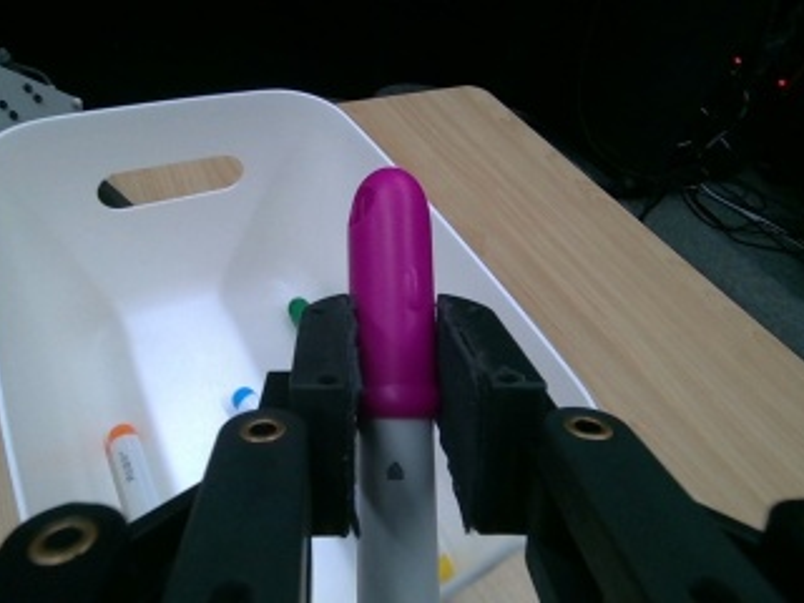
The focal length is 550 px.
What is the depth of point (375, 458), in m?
0.091
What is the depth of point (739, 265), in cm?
160.8
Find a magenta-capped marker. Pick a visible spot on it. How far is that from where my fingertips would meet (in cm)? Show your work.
Where the fingertips would meet: pixel (391, 333), depth ≈ 11.2 cm
Magenta-capped marker: pixel (390, 257), depth ≈ 10.3 cm
Forward = object depth − fingertip depth = 10.3 − 11.2 = -0.9 cm
Right of the fingertips ≈ -0.1 cm
Down from the fingertips ≈ -1.5 cm
Distance = √(forward² + right² + down²) = √((-0.9)² + (-0.1)² + (-1.5)²) = 1.8 cm
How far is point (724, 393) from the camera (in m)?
0.398
